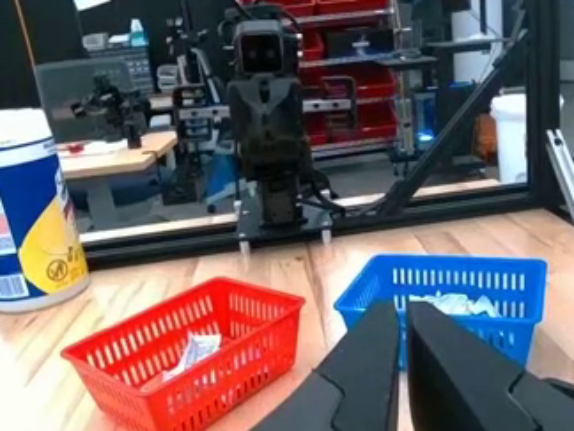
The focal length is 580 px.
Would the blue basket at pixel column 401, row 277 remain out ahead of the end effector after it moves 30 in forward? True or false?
false
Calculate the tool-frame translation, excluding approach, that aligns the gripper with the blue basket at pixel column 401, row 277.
right by 1.3 in, down by 6.3 in
